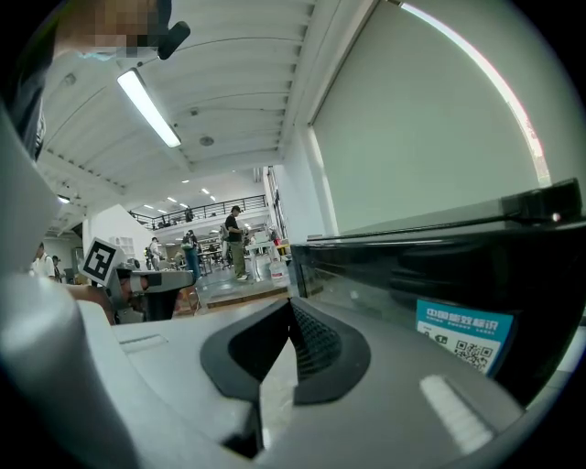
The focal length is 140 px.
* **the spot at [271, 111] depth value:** 1.7m
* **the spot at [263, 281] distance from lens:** 2.7m
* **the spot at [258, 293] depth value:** 2.2m
